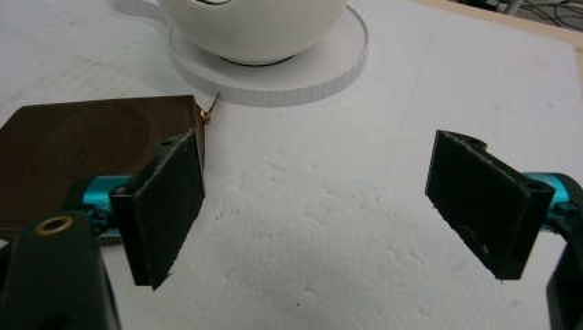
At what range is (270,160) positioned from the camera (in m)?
0.18

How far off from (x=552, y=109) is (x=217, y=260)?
25.9 centimetres

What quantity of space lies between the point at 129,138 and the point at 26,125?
0.06 m

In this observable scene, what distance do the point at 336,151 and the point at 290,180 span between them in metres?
0.04

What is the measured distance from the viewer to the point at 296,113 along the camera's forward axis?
209 mm

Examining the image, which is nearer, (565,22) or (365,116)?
(365,116)

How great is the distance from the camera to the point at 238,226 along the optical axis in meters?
0.16

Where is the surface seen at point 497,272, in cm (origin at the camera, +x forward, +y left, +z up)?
(7.7, -5.4, -2.8)

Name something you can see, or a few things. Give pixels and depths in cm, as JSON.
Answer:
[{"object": "bowl", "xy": [250, 26], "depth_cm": 16.9}]

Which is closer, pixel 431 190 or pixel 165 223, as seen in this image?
pixel 165 223

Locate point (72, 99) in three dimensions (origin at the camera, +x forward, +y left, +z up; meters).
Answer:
(0.210, 0.155, 0.046)

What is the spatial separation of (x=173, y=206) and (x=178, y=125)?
0.09m

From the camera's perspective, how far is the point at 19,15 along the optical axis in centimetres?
27.5

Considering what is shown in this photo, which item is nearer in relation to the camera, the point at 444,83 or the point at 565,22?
the point at 444,83

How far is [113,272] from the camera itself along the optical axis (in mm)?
140

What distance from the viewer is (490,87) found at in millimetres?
235

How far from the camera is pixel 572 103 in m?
0.23

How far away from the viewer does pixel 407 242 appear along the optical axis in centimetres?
15.4
